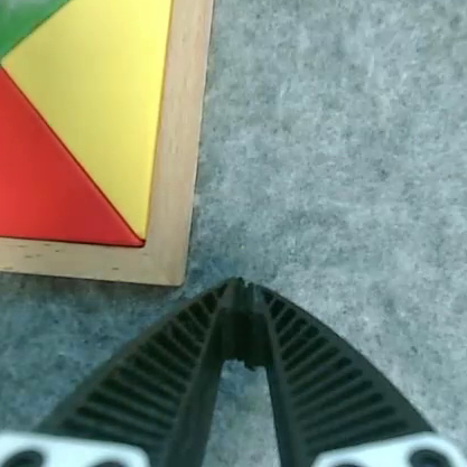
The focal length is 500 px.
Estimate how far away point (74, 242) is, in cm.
13.6
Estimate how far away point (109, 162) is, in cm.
13.8
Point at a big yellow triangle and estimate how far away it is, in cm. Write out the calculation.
Pixel: (89, 68)
Edges: (4, 66), (162, 83)
Size in the image = √((162 - 4)² + (83 - 66)²) = 159 px
Actual size ≈ 4.6 cm
Distance = focal length × actual size / size in the image = 500 × 4.6 / 159 = 14.5 cm
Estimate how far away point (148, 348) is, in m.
0.099
